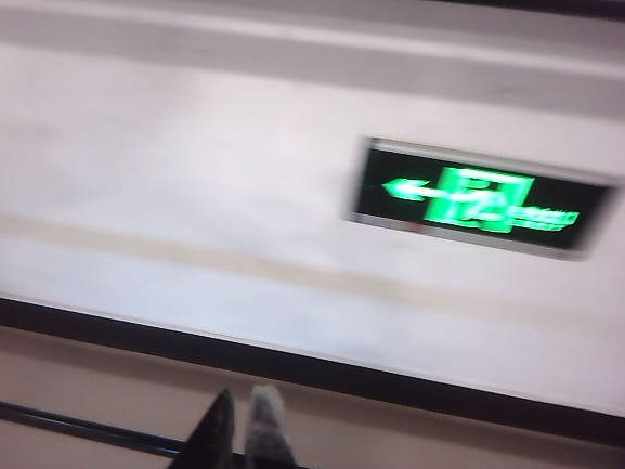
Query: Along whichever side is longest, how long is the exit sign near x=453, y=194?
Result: 35.4 centimeters
